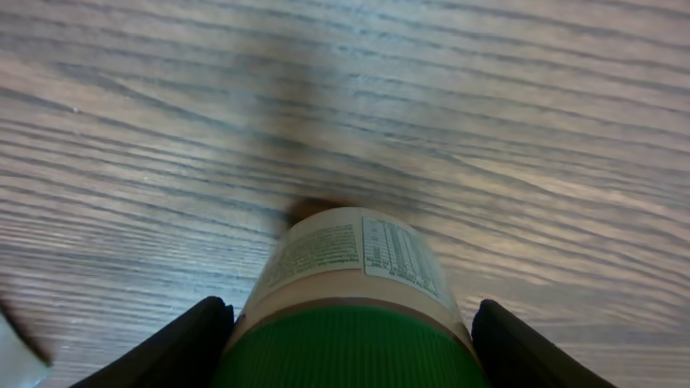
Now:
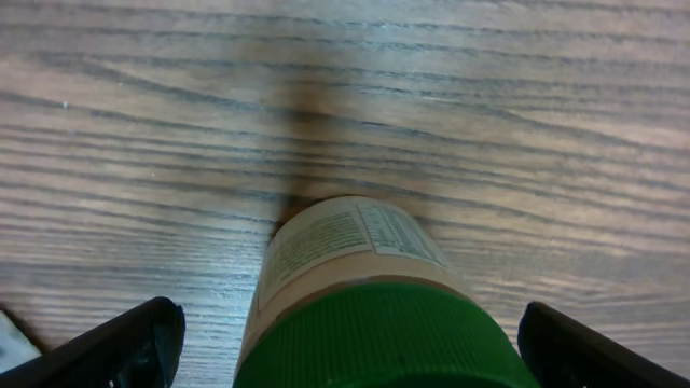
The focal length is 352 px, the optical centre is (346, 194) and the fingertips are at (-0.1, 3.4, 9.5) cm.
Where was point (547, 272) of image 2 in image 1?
[478, 292]
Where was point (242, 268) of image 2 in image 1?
[215, 267]
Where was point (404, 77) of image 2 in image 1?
[371, 119]
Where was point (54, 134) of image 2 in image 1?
[61, 133]
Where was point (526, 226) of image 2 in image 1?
[462, 252]
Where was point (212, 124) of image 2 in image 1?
[204, 140]
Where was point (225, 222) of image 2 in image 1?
[206, 225]
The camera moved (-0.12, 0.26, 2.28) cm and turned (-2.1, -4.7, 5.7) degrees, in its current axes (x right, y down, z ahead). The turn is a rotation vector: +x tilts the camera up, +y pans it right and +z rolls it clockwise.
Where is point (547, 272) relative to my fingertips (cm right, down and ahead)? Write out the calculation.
In image 1: (478, 292)
Lens distortion: small
Without the rotation = (478, 292) rotated by (2.1, 4.7, -5.7) degrees = (519, 266)
Shift in x = 519 - 547 = -28 px
Pixels from centre = 519 - 346 = 173 px
Depth = (focal length * move right - pixels from centre * move ahead) / shift = (352 * (-0.12) - 173 * 2.28) / (-28) = (-42.24 - 394.44) / (-28) = -436.68 / (-28) = 15.6 cm
Right of the camera = (x - centre x) * depth / focal length = (547 - 346) * 15.6 / 352 = 8.9 cm
Down from the camera = (y - centre y) * depth / focal length = (272 - 194) * 15.6 / 352 = 3.5 cm
Offset = (right, down, depth) - fingertips = (8.9, 3.5, 15.6) - (-0.1, 3.4, 9.5) = (9.0, 0.1, 6.1) cm
Would the fingertips close on that exact spot? no
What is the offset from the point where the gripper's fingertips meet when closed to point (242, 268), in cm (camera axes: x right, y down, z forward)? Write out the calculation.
In image 1: (215, 267)
Lens distortion: small
Without the rotation = (215, 267) rotated by (2.1, 4.7, -5.7) degrees = (255, 263)
Shift in x = 255 - 242 = 13 px
Pixels from centre = 255 - 346 = -91 px
Depth = (focal length * move right - pixels from centre * move ahead) / shift = (352 * (-0.12) - (-91) * 2.28) / 13 = (-42.24 - (-207.48)) / 13 = 165.24 / 13 = 12.7 cm
Right of the camera = (x - centre x) * depth / focal length = (242 - 346) * 12.7 / 352 = -3.8 cm
Down from the camera = (y - centre y) * depth / focal length = (268 - 194) * 12.7 / 352 = 2.7 cm
Offset = (right, down, depth) - fingertips = (-3.8, 2.7, 12.7) - (-0.1, 3.4, 9.5) = (-3.7, -0.7, 3.2) cm
Would the fingertips close on that exact spot? no
